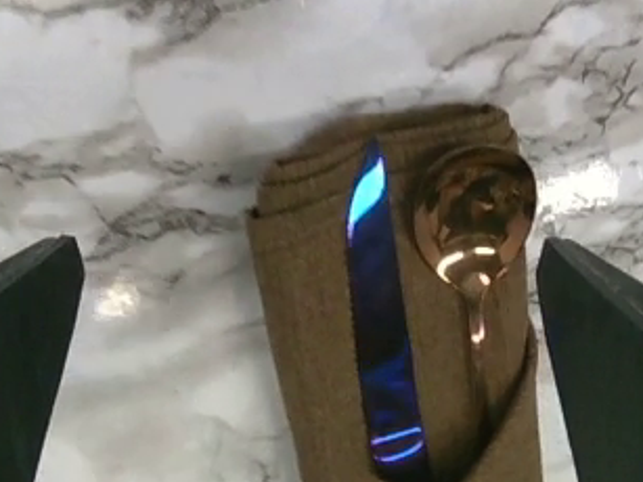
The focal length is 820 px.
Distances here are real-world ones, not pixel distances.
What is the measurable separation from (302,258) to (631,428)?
14.7 centimetres

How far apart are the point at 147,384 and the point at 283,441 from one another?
2.06 inches

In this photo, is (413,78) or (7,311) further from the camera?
(413,78)

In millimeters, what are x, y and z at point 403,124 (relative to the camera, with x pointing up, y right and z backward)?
(38, 27, -267)

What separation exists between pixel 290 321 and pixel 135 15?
0.10 m

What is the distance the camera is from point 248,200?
264 millimetres

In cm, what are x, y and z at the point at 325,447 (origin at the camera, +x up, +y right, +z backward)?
(-6.5, 0.2, -27.1)

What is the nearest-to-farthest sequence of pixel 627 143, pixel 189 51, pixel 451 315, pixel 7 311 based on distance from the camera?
pixel 7 311 < pixel 189 51 < pixel 451 315 < pixel 627 143

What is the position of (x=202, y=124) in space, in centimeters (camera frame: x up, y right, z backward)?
(3.6, -3.7, -25.4)

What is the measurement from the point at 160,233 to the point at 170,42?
0.06m

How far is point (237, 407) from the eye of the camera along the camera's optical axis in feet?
0.93

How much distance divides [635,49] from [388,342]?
0.442ft

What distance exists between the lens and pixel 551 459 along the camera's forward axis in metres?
0.32

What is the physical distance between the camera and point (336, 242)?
25.0 centimetres

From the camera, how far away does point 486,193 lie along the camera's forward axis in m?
0.25

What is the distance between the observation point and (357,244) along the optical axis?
0.829 ft

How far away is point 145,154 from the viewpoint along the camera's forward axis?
252 millimetres

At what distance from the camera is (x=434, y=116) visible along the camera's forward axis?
26.8 centimetres

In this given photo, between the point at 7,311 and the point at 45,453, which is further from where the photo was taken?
the point at 45,453

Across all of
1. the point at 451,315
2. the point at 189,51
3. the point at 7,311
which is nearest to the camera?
the point at 7,311

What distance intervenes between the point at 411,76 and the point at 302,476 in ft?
0.45

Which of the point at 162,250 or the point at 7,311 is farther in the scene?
the point at 162,250

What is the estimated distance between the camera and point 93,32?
0.782 ft
